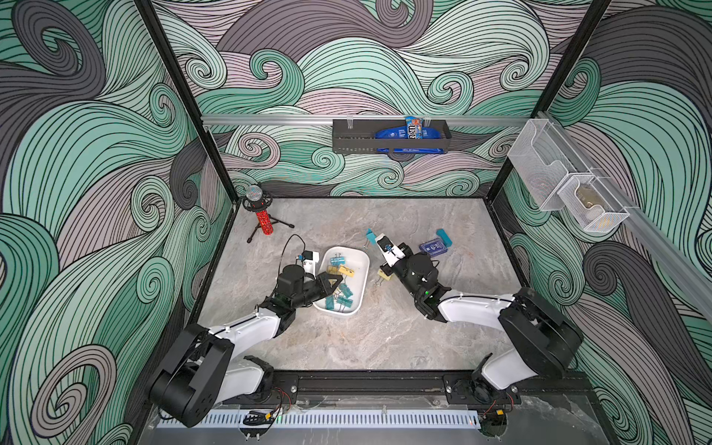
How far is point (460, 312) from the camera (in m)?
0.591
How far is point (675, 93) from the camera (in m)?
0.563
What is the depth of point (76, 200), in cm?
55.3
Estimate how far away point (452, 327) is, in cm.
85.9
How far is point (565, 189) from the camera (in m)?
0.736
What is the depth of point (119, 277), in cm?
65.5
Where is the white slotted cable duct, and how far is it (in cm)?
(217, 419), 71.0 cm
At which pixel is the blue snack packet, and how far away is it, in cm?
(414, 124), 92.1 cm
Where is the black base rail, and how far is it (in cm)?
(278, 387), 74.3 cm
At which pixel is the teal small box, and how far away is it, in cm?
(447, 240), 106.6 cm
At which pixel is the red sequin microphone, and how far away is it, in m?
(256, 200), 0.876 m
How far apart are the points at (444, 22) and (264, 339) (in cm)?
95.8
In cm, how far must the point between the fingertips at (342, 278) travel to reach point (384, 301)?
18.7
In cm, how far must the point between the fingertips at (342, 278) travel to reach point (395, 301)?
21.7
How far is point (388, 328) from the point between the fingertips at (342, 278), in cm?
21.9
